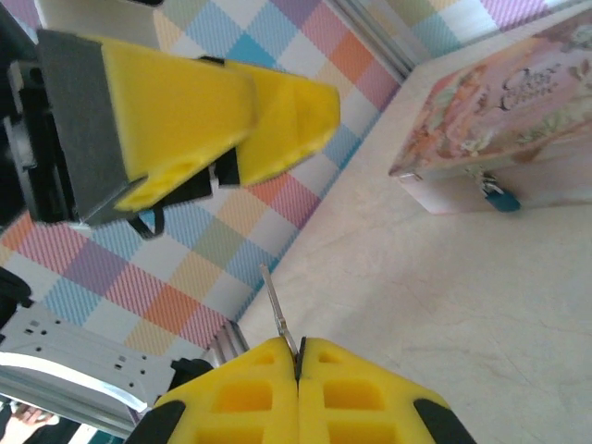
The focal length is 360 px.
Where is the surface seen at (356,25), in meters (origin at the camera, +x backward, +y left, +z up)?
(-0.824, -0.148, 0.452)

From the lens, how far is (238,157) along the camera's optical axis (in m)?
0.173

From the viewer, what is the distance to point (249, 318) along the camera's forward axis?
0.742 metres

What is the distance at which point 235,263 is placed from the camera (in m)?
0.818

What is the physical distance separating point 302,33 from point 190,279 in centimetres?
59.4

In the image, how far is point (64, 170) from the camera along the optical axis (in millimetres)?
136

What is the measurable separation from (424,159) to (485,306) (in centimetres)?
17.5

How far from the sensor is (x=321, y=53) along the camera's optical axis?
818 millimetres

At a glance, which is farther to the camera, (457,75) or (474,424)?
(457,75)

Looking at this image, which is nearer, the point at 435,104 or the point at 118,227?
the point at 435,104

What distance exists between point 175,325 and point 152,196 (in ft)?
2.431

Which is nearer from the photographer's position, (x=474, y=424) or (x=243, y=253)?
(x=474, y=424)

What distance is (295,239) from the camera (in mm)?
793

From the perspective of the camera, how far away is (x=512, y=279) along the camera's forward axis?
34.4cm

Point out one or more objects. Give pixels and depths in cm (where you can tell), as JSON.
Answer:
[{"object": "padlock", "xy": [500, 197], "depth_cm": 36.6}, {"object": "thin metal key", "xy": [277, 310]}, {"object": "pink illustrated tin", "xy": [504, 111], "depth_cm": 36.2}]

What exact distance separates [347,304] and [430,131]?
258mm

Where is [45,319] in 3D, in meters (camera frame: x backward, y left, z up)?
(-0.417, 0.285, -0.111)

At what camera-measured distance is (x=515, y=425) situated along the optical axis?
27.5cm
